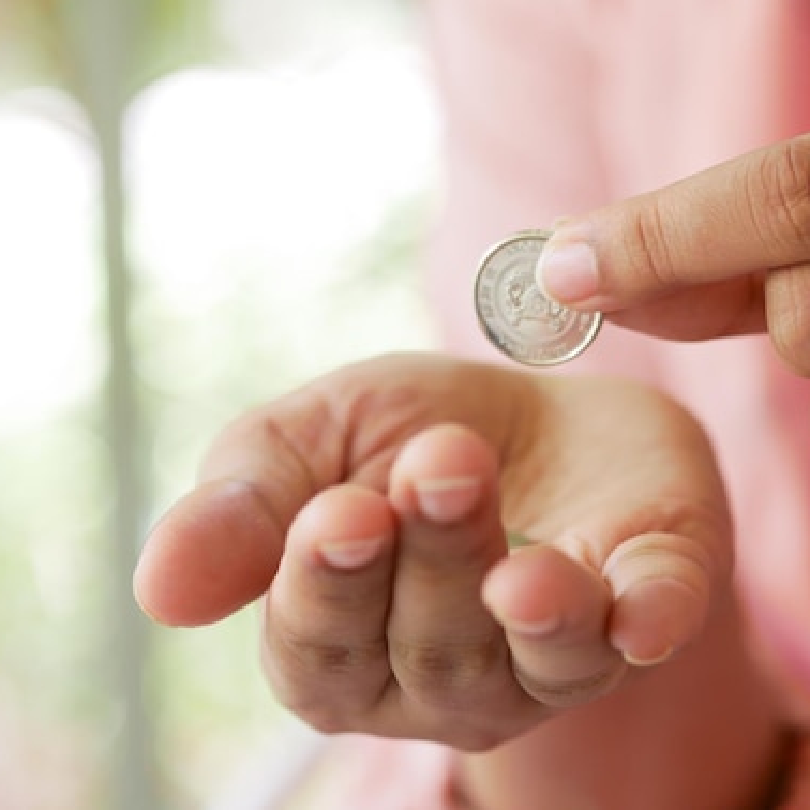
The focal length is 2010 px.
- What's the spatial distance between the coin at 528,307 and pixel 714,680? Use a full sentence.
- Between the coin at 528,307 and pixel 714,680, the distance is 9.2 centimetres.
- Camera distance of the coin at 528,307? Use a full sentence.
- In camera coordinates, the coin at 528,307 has a depth of 34.1 centimetres.
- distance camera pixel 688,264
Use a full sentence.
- In camera coordinates, pixel 688,264 has a depth of 30.1 centimetres.
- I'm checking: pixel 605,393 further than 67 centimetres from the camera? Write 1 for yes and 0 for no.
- 0
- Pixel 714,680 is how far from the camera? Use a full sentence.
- From the look of it, pixel 714,680 is 38.8 centimetres from the camera.
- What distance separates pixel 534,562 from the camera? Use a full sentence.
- The camera's distance to pixel 534,562 comes out to 27.3 centimetres.
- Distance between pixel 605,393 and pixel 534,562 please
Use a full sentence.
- The straight-line distance between pixel 605,393 and pixel 534,562 is 9.2 centimetres.
